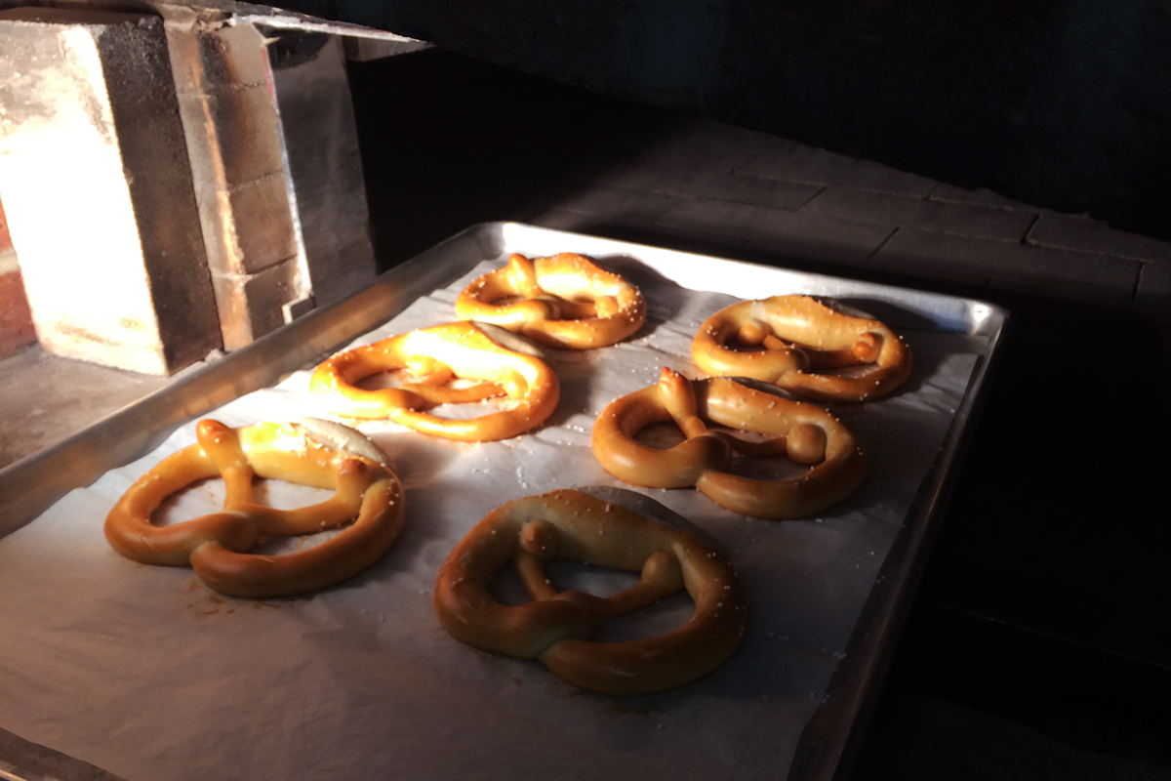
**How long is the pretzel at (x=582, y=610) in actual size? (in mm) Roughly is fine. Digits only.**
130

